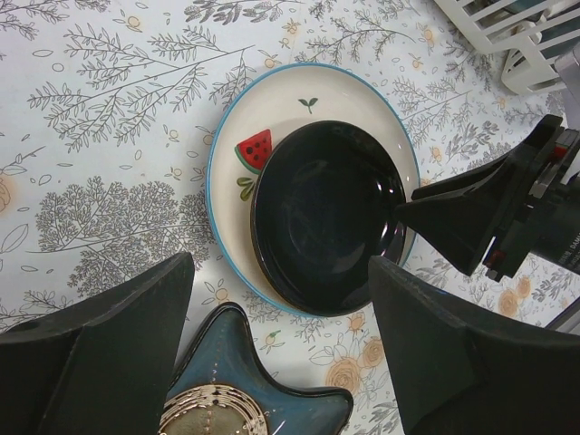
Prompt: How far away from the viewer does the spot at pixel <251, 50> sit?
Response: 29.2 centimetres.

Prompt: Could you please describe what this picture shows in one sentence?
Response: A black oval bowl sits on a cream plate with a blue rim and a watermelon design, on a floral-patterned surface, with a dark blue star-shaped dish, part of a white slatted item and dark gripper parts around the edges.

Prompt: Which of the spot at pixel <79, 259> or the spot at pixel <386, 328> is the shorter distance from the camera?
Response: The spot at pixel <386, 328>.

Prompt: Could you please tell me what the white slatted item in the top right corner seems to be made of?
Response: Probably plastic

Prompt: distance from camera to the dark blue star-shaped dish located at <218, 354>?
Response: 25.4 centimetres.

